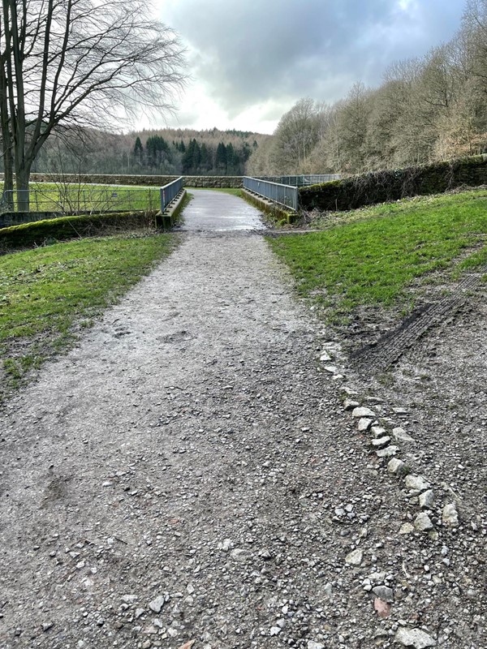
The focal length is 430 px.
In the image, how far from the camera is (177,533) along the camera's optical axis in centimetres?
249

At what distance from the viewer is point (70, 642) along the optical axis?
1.92m

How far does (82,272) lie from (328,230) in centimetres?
673

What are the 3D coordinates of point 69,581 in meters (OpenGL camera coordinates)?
(-0.88, -1.30, -2.20)

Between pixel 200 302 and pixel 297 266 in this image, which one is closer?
pixel 200 302

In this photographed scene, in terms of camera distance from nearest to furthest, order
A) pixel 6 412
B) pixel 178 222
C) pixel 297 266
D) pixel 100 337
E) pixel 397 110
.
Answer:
pixel 6 412 < pixel 100 337 < pixel 297 266 < pixel 178 222 < pixel 397 110

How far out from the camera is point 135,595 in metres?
2.12

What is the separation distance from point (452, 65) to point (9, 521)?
3788 centimetres

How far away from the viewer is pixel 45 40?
1816 cm

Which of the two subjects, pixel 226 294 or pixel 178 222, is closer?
pixel 226 294

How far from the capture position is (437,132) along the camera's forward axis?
1072 inches

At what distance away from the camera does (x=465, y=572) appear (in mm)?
2143

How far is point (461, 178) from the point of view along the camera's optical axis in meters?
16.2

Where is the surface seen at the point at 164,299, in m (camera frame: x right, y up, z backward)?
(-1.26, 0.40, -6.93)

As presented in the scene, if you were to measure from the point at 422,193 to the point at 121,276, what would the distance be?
12.9 metres

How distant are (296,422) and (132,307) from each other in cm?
386

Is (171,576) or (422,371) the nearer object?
(171,576)

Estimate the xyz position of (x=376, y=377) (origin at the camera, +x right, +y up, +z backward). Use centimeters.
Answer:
(126, -50, -411)

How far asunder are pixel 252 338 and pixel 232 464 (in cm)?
235

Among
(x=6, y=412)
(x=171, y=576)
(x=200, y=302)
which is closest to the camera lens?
(x=171, y=576)

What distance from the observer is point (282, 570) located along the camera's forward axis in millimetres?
2232

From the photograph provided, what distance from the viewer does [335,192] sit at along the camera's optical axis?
16266 millimetres

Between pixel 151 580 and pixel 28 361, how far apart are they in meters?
3.16
